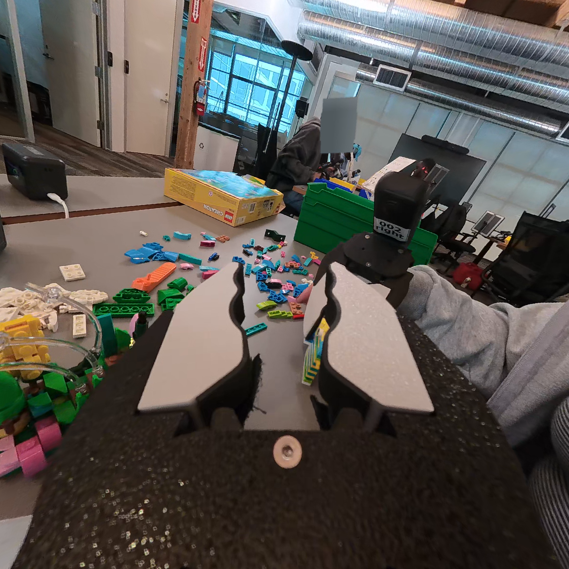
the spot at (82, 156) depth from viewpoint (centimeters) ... 301.3
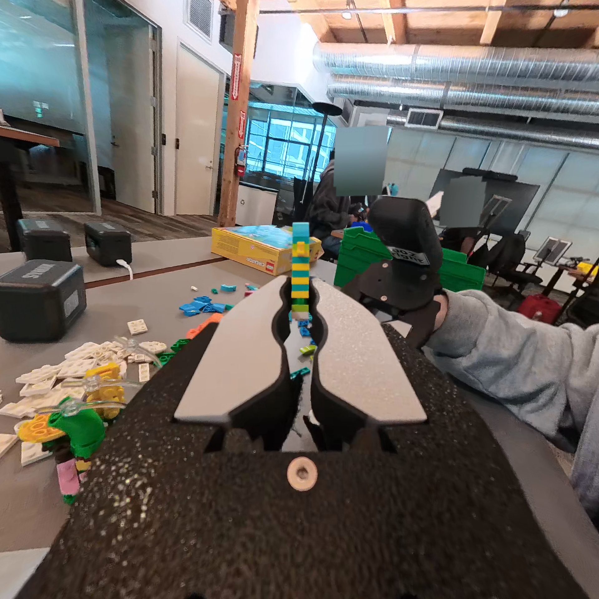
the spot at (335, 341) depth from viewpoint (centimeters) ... 8.7
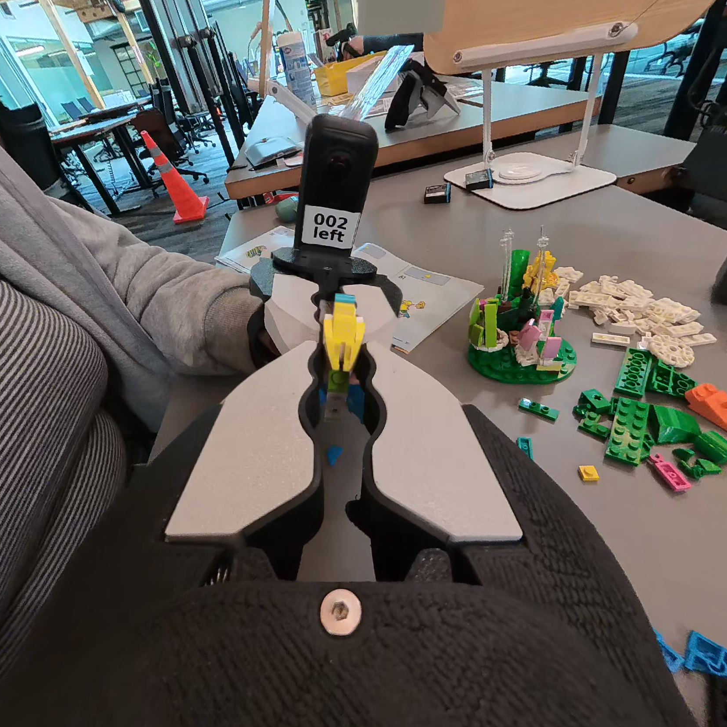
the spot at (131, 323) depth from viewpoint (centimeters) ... 32.3
